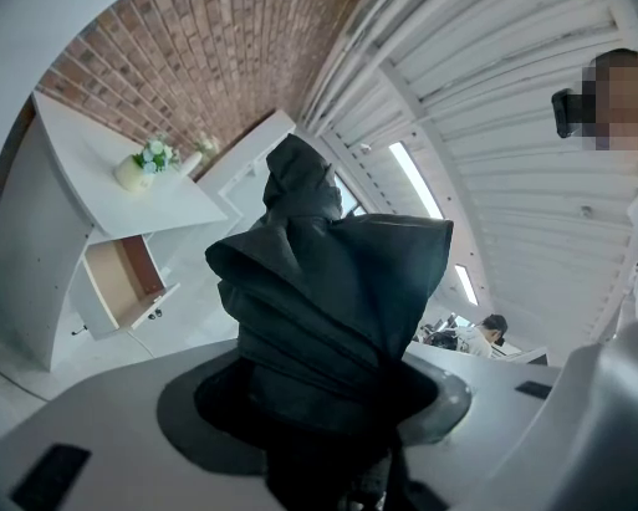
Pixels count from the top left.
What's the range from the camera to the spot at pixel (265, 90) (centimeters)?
128.0 cm.
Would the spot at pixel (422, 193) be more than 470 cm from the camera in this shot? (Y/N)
N.
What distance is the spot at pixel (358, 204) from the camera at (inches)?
154.6 in.
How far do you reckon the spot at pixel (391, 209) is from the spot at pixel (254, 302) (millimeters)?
4159 mm.
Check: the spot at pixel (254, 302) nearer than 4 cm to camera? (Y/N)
N.
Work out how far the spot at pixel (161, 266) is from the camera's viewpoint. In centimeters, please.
100.2 cm.
